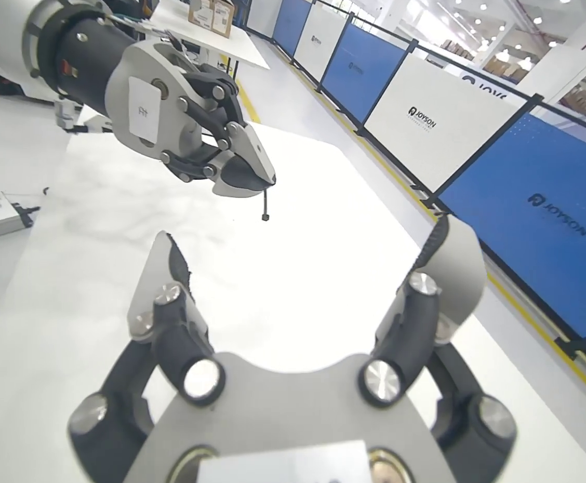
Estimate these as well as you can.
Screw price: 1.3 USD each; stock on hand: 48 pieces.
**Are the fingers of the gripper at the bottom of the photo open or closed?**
Open

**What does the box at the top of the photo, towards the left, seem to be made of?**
It seems to be made of cardboard.

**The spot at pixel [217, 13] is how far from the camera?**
About 1.18 metres.

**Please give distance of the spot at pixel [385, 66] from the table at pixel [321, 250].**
About 3.12 metres.

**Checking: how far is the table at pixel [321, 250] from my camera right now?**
About 0.36 metres.

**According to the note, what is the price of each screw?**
Each screw costs 1.3 USD.

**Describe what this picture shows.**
Seen from a robot's wrist, an open gripper faces a white tabletop while another robotic gripper holds a small dark object, with blue and white partition panels in the background.

